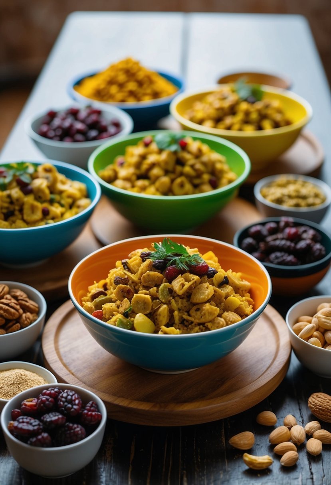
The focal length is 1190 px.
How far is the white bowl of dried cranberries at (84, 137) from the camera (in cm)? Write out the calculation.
Edge pixels: (27, 130), (132, 130)
Real size ≈ 12.7 cm
Size in the image = 132 - 27 = 105 px
Depth = focal length * real size / size in the image = 1190 * 12.7 / 105 = 143.9 cm
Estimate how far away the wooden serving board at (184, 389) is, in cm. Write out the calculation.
Edge pixels: (45, 362), (288, 368)
Real size ≈ 22.9 cm
Size in the image = sqrt((288 - 45)^2 + (368 - 362)^2) = 243 px
Depth = focal length * real size / size in the image = 1190 * 22.9 / 243 = 112.1 cm
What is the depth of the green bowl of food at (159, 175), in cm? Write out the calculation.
Edge pixels: (87, 167), (251, 167)
Real size ≈ 17.8 cm
Size in the image = 251 - 87 = 164 px
Depth = focal length * real size / size in the image = 1190 * 17.8 / 164 = 129.2 cm
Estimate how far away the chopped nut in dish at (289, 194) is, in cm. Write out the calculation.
Edge pixels: (261, 188), (326, 198)
Real size ≈ 7.5 cm
Size in the image = sqrt((326 - 261)^2 + (198 - 188)^2) = 66 px
Depth = focal length * real size / size in the image = 1190 * 7.5 / 66 = 135.2 cm
